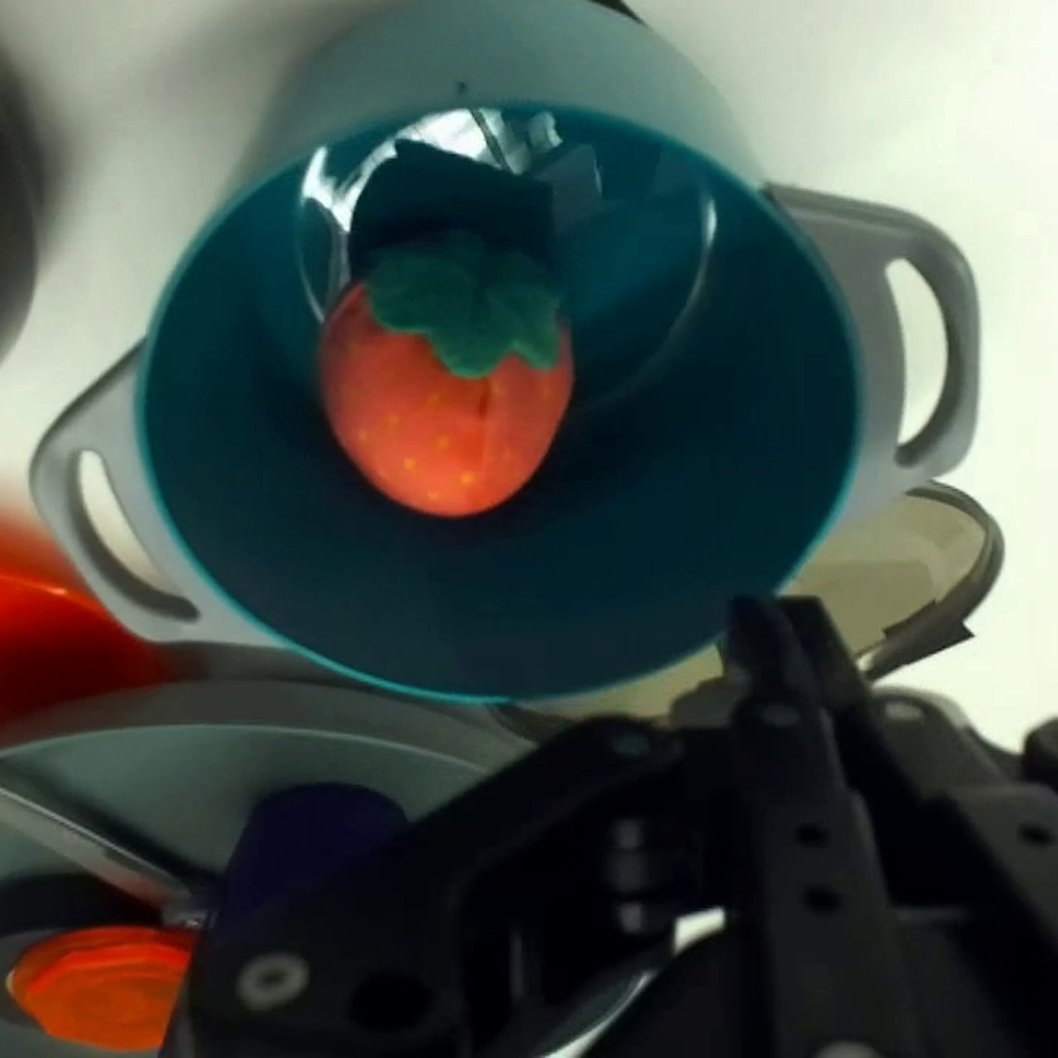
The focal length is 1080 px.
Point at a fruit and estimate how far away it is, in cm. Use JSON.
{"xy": [447, 365], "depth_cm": 19.5}
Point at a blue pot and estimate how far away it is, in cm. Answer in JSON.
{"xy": [572, 582], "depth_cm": 22.4}
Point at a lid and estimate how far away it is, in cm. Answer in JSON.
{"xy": [94, 982], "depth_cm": 33.5}
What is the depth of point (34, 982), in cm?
33.4
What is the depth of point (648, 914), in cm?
12.2
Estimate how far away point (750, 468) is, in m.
0.21
